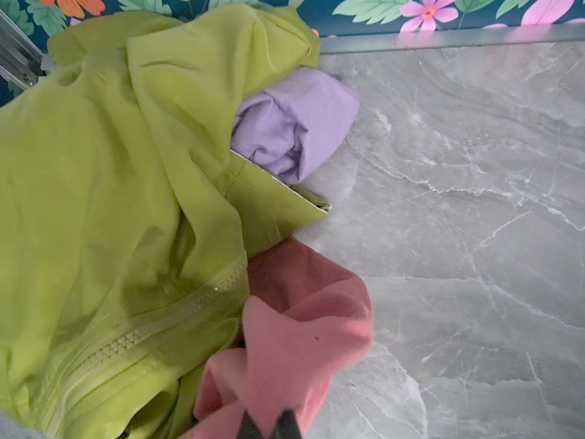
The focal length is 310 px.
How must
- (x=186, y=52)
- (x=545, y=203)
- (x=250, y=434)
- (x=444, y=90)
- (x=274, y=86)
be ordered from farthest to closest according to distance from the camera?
1. (x=444, y=90)
2. (x=545, y=203)
3. (x=274, y=86)
4. (x=186, y=52)
5. (x=250, y=434)

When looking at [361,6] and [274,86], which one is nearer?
[274,86]

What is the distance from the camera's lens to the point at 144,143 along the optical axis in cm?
20.1

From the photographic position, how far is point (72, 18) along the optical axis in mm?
337

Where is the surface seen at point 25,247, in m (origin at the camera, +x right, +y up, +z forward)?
(-0.172, -0.017, 0.188)

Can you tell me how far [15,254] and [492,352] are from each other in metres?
0.37

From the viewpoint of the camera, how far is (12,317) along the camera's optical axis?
7.46 inches

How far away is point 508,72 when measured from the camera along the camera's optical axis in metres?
0.34

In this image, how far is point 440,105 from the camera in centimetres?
33.2

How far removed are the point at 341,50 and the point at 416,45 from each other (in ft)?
0.26

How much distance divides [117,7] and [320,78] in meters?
0.24

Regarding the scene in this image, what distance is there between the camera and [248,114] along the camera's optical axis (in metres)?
0.23

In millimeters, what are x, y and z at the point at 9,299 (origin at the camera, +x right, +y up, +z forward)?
(-187, -49, 192)

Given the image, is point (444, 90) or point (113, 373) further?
point (444, 90)

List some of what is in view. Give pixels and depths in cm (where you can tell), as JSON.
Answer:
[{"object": "coral-pink cloth", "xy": [302, 323]}, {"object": "small lilac cloth", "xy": [292, 125], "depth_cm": 25.3}, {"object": "large yellow-green garment", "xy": [60, 212], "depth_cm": 19.1}]

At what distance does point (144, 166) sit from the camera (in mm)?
200

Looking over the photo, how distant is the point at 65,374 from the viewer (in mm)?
170

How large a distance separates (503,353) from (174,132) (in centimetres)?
31.1
